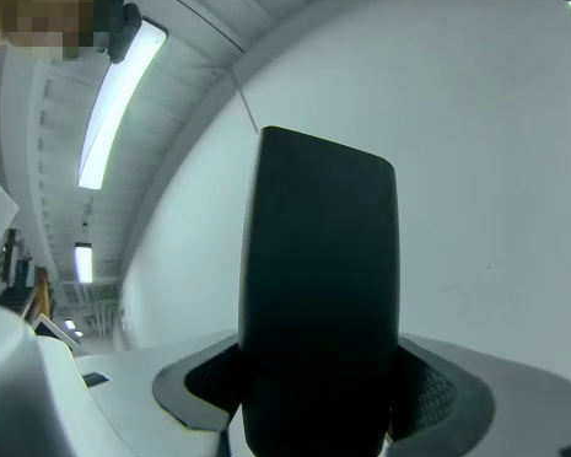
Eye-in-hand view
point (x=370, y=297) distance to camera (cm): 8
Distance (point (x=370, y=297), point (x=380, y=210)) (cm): 4
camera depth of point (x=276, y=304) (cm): 8
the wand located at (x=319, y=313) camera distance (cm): 8
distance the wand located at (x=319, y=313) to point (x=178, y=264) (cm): 126
